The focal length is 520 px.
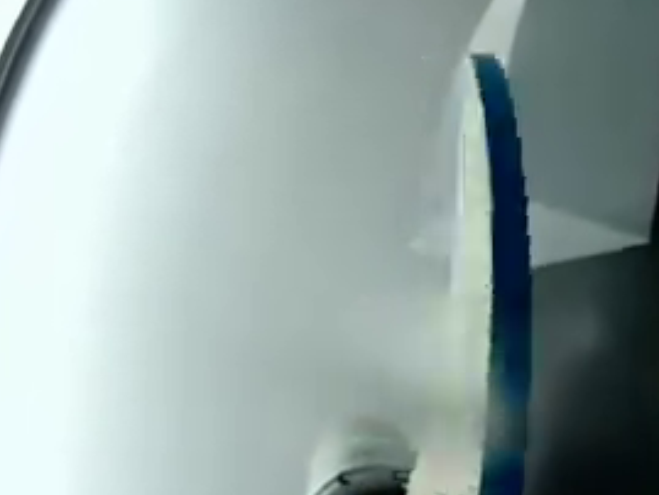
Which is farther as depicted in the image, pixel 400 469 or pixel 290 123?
pixel 290 123

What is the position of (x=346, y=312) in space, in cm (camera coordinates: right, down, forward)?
(5.1, 19.7, 157.9)

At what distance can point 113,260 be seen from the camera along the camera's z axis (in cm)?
163.9

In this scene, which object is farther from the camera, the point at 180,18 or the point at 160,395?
the point at 180,18

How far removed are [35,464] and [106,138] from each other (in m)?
1.166

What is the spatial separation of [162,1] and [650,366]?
1.958 metres

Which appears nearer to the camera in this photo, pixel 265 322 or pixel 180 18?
pixel 265 322

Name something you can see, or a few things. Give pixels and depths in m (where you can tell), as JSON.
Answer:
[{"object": "white box", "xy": [601, 67], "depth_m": 0.346}, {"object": "insole", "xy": [496, 383]}]

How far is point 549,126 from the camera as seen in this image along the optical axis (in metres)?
0.340

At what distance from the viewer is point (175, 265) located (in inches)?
63.90

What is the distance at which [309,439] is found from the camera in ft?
5.071

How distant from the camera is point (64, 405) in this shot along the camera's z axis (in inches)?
63.02

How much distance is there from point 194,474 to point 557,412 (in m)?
1.437

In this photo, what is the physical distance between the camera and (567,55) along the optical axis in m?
0.346

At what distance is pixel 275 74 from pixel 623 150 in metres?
1.472

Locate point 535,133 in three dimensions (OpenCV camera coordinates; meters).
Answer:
(0.140, -0.084, 0.339)

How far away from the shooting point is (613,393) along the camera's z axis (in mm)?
324

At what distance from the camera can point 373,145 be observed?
1.622 m
